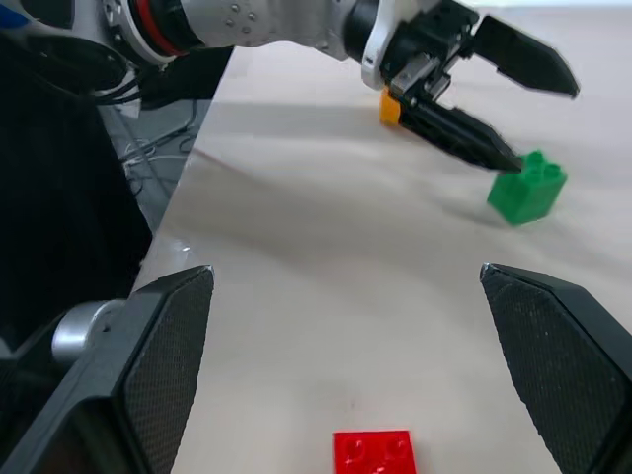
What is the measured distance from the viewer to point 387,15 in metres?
0.216

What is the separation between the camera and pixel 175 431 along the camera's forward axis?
0.073m

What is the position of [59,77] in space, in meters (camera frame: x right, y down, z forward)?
(-0.179, -0.114, 0.273)

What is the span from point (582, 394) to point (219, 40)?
0.280m

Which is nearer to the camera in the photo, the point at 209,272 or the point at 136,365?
the point at 136,365

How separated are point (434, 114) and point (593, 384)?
0.612 ft

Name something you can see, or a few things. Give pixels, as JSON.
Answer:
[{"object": "orange cube", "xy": [392, 108]}]

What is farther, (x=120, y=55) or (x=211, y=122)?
(x=211, y=122)

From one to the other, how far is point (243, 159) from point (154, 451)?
0.290 m

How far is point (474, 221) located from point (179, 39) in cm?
24.5

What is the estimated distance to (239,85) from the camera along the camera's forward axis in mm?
426

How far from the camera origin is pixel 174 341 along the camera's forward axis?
0.074 metres

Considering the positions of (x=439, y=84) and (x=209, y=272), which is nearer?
(x=209, y=272)

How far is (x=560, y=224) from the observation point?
10.62 inches

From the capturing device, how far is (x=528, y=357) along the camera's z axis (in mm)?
81

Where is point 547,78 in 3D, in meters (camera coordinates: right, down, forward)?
(0.151, -0.102, 0.246)

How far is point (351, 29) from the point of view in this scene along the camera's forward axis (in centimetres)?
23.4

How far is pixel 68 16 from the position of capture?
9.84 inches
